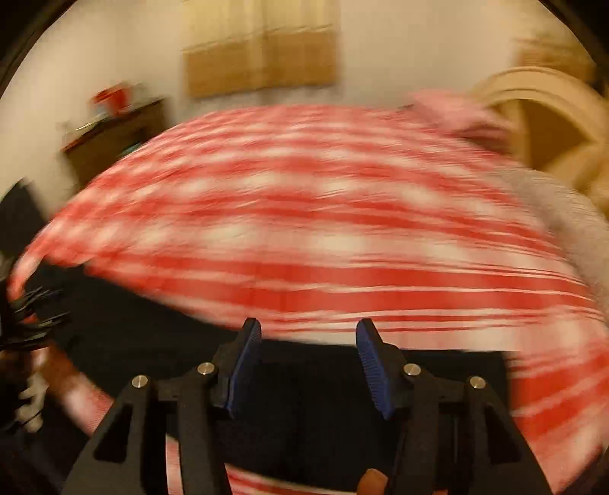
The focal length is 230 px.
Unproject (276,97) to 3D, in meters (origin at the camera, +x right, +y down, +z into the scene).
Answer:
(-0.301, -1.596, 1.844)

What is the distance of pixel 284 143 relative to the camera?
621mm

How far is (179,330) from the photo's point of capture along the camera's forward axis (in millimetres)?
224

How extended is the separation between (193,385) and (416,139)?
88.7 cm

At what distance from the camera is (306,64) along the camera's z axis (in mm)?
1529

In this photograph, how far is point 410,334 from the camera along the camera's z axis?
0.212 metres

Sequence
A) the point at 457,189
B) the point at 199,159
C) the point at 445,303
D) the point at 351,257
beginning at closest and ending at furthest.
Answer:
1. the point at 445,303
2. the point at 351,257
3. the point at 457,189
4. the point at 199,159

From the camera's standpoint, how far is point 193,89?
1.734 metres

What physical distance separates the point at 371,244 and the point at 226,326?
0.708 feet

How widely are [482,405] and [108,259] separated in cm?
49.0

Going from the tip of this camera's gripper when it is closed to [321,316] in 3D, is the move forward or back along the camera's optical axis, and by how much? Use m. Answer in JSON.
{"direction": "forward", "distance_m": 0.106}

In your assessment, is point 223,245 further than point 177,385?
Yes

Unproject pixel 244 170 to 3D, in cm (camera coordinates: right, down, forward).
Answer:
(-14.7, -21.3, 49.9)

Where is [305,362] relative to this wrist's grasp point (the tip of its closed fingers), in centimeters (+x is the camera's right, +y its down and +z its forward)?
(-0.3, 4.9, 5.7)

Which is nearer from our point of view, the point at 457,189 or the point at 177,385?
the point at 177,385

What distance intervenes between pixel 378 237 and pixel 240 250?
0.647 feet

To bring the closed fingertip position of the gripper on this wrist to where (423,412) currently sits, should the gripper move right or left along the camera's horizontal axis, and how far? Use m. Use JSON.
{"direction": "right", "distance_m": 0.032}

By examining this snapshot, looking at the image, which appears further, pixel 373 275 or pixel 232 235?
pixel 232 235

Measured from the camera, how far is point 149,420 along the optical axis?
1.84 inches

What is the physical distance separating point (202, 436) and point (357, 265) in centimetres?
26.1

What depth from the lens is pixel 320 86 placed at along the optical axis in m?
1.720

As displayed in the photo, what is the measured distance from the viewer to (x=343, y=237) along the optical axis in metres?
0.328

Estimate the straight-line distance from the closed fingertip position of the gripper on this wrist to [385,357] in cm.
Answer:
5.6

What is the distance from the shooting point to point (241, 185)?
0.445 meters

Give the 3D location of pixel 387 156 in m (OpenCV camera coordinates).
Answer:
(0.214, -0.281, 0.554)

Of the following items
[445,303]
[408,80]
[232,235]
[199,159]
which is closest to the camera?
[445,303]

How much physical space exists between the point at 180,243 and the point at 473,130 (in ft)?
3.733
